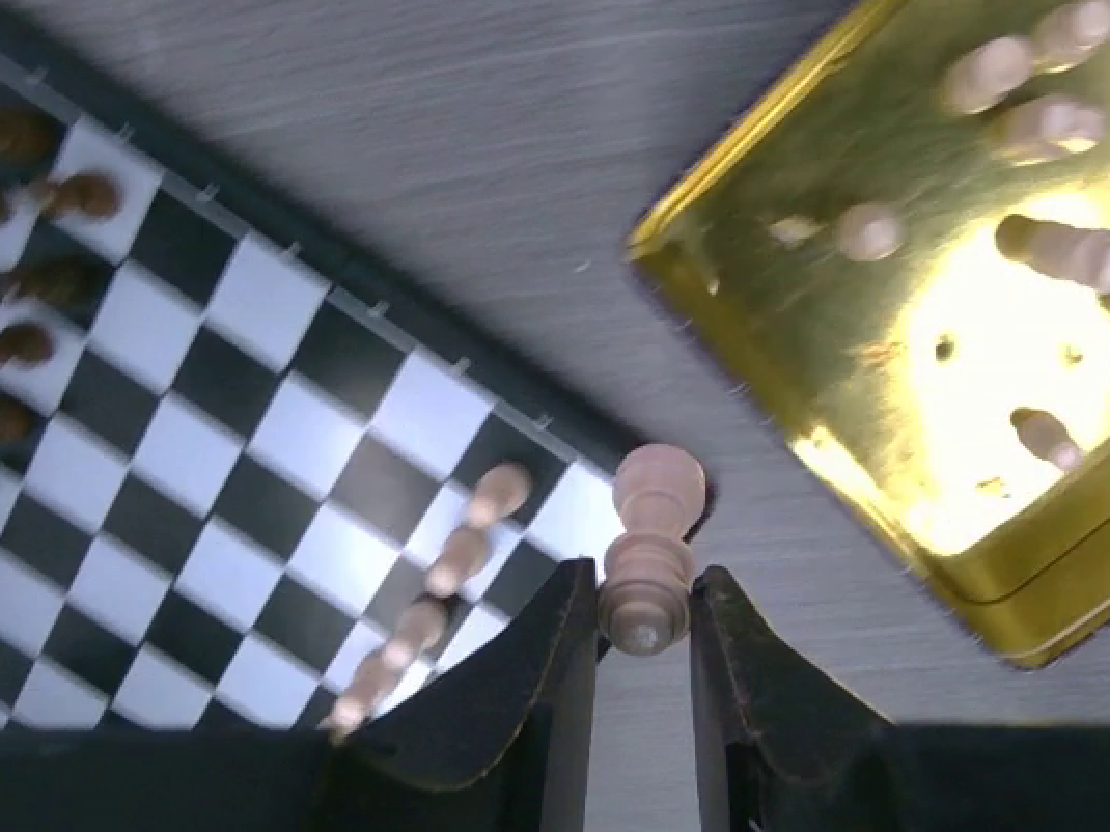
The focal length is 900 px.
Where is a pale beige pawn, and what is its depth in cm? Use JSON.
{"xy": [658, 480], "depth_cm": 16.1}
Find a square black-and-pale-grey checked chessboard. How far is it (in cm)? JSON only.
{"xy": [212, 521], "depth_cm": 31.5}
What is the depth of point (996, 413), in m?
0.285
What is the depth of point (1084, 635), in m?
0.250
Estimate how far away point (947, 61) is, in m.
0.258
